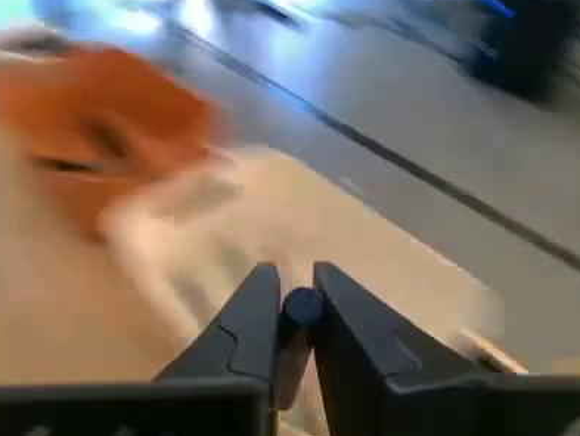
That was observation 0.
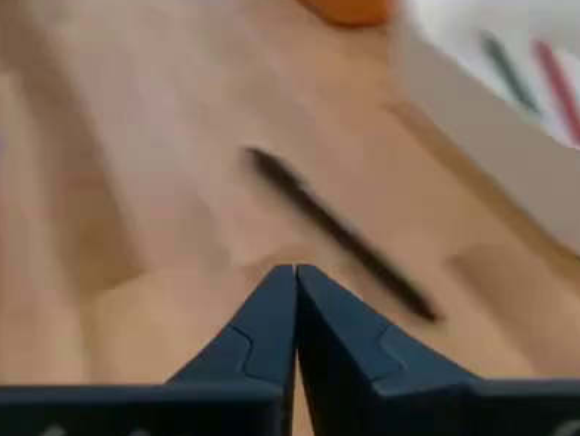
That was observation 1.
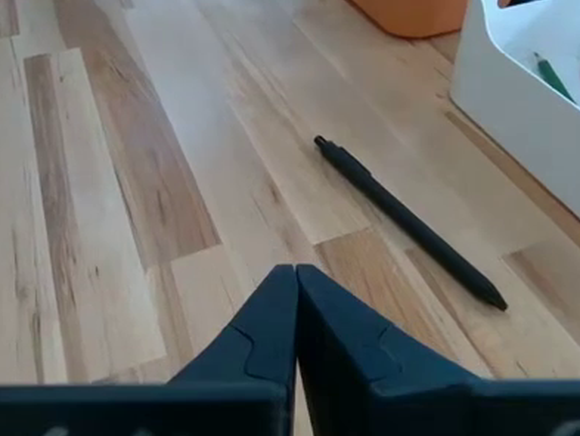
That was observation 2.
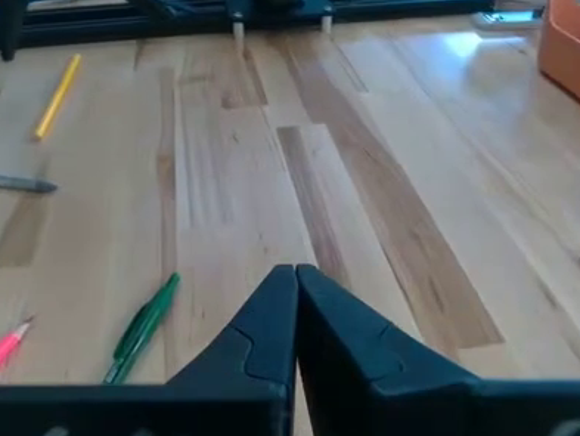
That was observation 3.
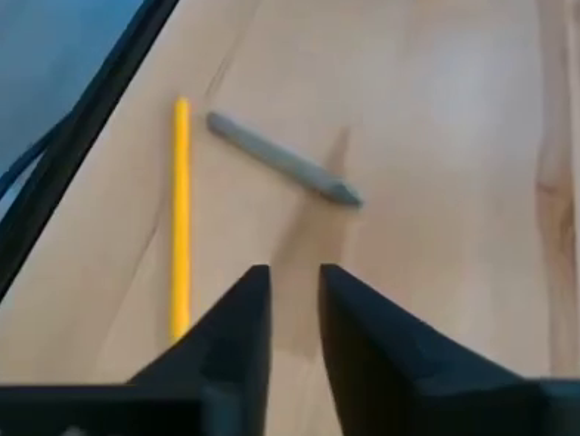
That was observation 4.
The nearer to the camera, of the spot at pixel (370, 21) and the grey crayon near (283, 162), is the grey crayon near (283, 162).
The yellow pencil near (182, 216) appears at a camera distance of 20.6 centimetres.
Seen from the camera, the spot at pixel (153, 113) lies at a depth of 23.8 centimetres.
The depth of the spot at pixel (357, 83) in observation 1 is 33.4 centimetres.
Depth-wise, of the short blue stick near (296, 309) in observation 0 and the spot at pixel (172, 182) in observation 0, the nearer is the short blue stick near (296, 309) in observation 0.
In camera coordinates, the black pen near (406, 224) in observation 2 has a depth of 26.7 centimetres.
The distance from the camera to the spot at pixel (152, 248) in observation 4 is 20.1 centimetres.
